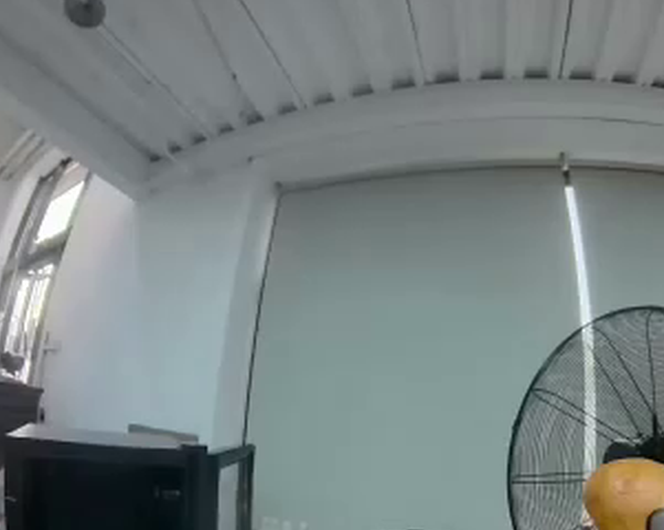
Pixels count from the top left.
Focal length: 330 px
measured depth of the point at 382,347:
1.75 metres
measured depth of the point at 151,268:
2.51 metres
measured depth of the point at 212,524:
0.59 metres
measured depth of the point at 268,305:
2.18 metres
measured depth of the point at 301,436:
1.71 metres
measured depth of the point at 296,440:
1.71 metres
